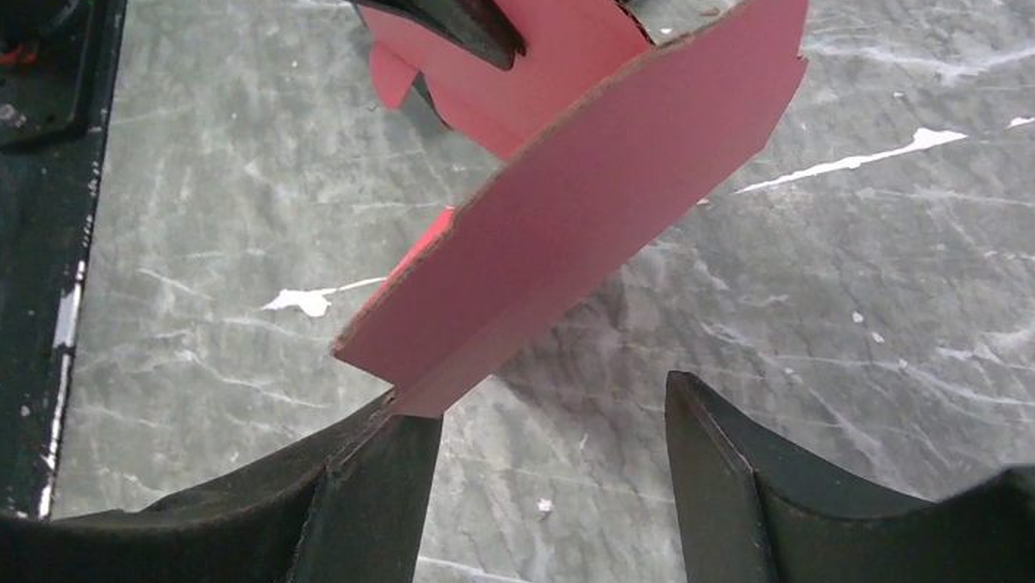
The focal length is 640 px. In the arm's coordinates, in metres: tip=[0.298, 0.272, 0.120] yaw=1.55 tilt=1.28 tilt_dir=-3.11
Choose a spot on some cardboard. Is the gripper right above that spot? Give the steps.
Cardboard: at (674, 120)
Going straight down, the gripper lands at: (555, 387)
Error right in the picture ~ 0.032 m
Error up in the picture ~ 0.019 m
Picture right, in the arm's axes = (cos(yaw), sin(yaw)) = (cos(1.55), sin(1.55)) = (0.021, 1.000)
Picture up, in the arm's axes = (-sin(yaw), cos(yaw)) = (-1.000, 0.021)
Move = error right * picture right + error up * picture up = 0.032 * (0.021, 1.000) + 0.019 * (-1.000, 0.021) = (-0.018, 0.032) m
New position = tip + move = (0.298, 0.272) + (-0.018, 0.032) = (0.280, 0.304) m
Length of the move = sqrt((-0.018)**2 + 0.032**2) = 0.037 m
Lined up (within 0.02 m)? 0.037 >= 0.02, so no
